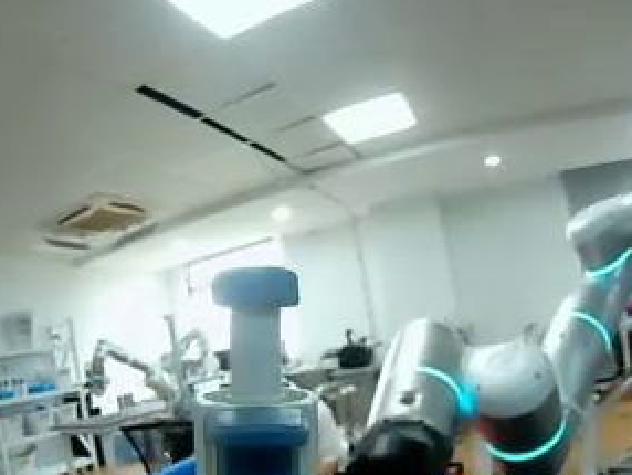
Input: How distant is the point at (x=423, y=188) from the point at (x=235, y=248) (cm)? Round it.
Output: around 258 cm
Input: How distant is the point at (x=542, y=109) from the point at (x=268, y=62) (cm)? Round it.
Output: around 244 cm
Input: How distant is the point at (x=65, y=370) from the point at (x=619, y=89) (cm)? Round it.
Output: around 615 cm
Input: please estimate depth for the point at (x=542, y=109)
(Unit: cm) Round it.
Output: around 362 cm
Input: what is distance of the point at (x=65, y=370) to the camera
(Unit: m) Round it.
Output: around 4.55 m
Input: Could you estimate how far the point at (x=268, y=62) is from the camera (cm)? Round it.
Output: around 254 cm
